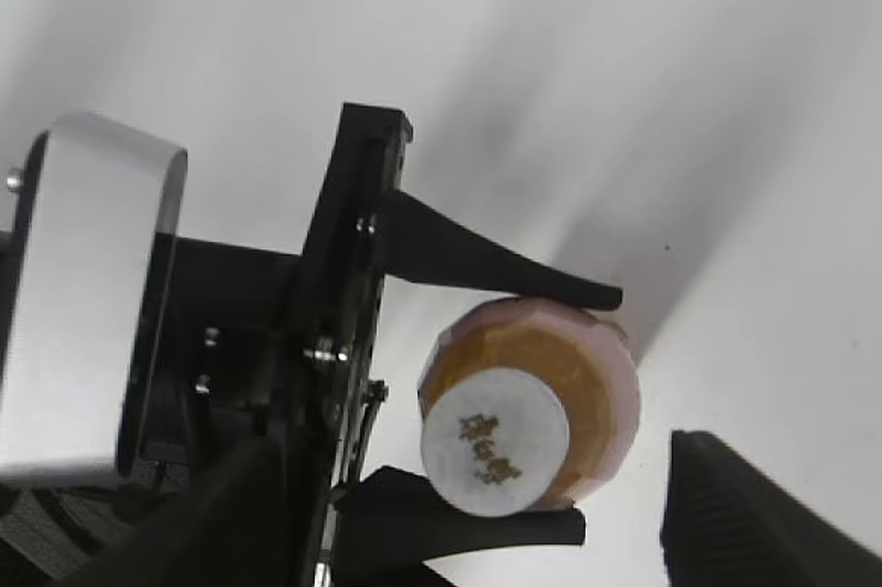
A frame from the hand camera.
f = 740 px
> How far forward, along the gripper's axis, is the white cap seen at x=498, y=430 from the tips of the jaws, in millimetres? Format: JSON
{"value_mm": 30}
